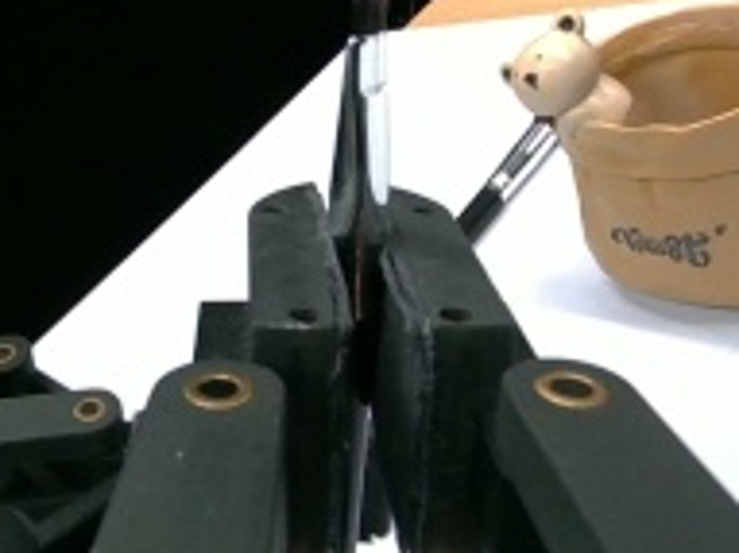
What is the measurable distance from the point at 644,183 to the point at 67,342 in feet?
1.161

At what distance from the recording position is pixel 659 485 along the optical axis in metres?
0.065

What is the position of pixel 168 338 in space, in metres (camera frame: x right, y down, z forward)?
(-0.107, 0.033, 0.441)

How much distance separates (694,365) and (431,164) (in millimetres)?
203

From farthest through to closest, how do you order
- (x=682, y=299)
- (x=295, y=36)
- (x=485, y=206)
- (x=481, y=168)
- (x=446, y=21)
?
(x=295, y=36) > (x=446, y=21) > (x=481, y=168) > (x=485, y=206) > (x=682, y=299)

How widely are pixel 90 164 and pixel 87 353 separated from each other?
78.7 centimetres

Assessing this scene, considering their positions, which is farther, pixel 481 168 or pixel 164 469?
pixel 481 168

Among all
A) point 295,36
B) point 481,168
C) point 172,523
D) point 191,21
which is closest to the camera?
point 172,523

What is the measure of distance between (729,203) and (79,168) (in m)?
1.067

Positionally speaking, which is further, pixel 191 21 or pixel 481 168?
pixel 191 21

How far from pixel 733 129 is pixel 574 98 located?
0.045m

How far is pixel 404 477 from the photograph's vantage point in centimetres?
9.0

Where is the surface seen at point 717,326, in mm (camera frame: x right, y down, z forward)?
(111, 15, 288)

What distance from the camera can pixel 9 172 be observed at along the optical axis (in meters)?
1.108

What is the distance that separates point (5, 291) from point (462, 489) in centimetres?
116.9

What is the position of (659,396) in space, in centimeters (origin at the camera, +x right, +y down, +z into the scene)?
(8.9, 3.7, 27.8)

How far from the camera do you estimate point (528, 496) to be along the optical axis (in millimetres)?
71

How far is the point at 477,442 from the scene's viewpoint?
0.085 meters

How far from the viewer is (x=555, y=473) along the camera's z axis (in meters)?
0.066

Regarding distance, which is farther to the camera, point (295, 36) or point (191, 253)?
point (295, 36)

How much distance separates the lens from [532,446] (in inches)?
2.76

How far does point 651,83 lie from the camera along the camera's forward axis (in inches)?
11.84

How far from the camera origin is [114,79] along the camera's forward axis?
3.894 feet
